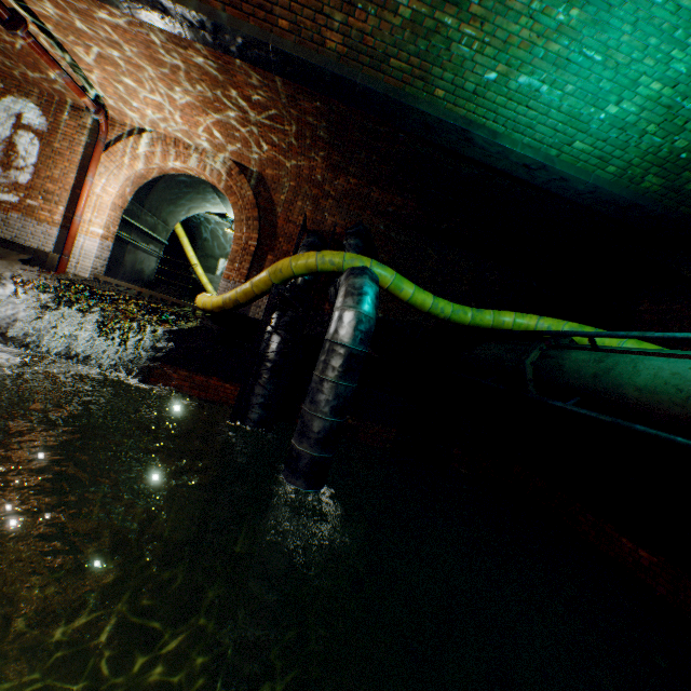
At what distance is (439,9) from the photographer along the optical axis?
150 inches

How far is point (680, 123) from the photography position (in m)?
4.26

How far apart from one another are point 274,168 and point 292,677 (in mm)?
10838

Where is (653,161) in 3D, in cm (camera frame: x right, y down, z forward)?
(430, -257, 482)

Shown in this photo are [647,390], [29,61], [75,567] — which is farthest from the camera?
[29,61]

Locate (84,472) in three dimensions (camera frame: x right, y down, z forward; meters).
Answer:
(-5.47, 2.66, 7.25)

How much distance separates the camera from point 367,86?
4.77 meters

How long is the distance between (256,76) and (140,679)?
9767 millimetres

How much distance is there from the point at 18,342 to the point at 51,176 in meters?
4.72

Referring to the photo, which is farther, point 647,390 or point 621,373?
point 621,373

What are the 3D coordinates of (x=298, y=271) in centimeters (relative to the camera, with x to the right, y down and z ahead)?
(-88, -138, 647)

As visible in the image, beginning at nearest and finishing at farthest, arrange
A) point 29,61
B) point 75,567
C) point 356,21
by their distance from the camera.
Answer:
point 356,21
point 75,567
point 29,61

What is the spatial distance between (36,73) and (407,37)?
923cm

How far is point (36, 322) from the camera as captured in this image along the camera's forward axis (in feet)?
22.1

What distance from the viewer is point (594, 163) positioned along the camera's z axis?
16.7 ft

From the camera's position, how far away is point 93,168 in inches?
336

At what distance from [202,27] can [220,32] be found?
26 centimetres

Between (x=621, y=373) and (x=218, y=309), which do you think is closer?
(x=621, y=373)

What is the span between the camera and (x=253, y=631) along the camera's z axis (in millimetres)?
4602

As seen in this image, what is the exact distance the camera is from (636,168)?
16.4ft

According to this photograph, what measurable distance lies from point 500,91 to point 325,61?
2.36 m

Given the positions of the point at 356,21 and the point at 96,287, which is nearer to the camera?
the point at 356,21

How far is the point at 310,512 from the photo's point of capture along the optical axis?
4.68 metres
